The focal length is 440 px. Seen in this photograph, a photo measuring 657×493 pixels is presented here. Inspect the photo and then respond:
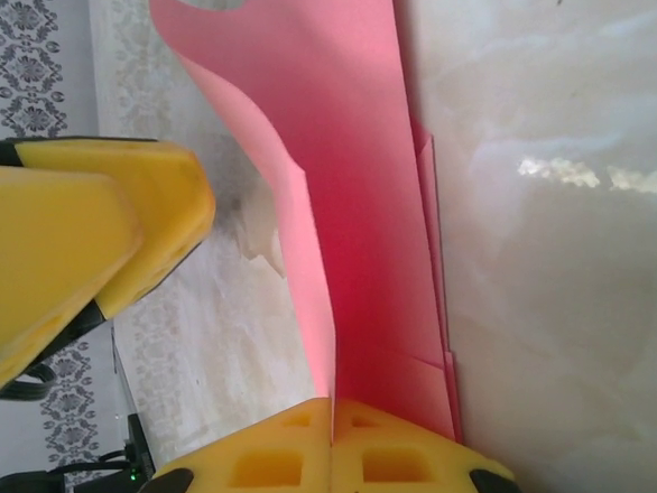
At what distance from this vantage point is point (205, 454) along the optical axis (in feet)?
0.222

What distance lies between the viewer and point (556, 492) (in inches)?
2.42

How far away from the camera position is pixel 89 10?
0.528 metres

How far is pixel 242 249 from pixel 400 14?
99 mm

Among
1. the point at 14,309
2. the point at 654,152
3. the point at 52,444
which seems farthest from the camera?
the point at 52,444

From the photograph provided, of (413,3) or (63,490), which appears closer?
(413,3)

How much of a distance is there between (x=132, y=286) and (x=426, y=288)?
0.238ft

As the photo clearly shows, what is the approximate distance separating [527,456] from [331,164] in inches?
2.47

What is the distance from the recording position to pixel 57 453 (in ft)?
1.873

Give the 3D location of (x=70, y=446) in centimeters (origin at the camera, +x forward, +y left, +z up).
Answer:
(57.8, 34.3, -26.6)

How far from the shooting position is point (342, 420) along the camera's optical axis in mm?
79

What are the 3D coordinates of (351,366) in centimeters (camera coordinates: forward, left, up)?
(9.2, -0.5, -2.5)

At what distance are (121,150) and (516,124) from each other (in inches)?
3.41

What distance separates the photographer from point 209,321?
0.664ft

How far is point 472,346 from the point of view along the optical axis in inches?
2.87

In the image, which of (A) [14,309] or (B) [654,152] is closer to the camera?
(B) [654,152]

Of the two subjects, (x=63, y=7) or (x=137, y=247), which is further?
(x=63, y=7)

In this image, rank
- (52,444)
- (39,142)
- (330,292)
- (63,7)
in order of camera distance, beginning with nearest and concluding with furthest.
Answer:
(330,292), (39,142), (63,7), (52,444)

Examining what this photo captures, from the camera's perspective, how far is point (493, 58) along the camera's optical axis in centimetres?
6.5

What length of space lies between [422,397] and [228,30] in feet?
0.318

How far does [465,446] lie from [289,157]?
0.218 feet

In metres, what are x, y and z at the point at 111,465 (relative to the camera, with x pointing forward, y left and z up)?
(0.399, 0.199, -0.202)

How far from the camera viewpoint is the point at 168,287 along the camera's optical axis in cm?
27.0
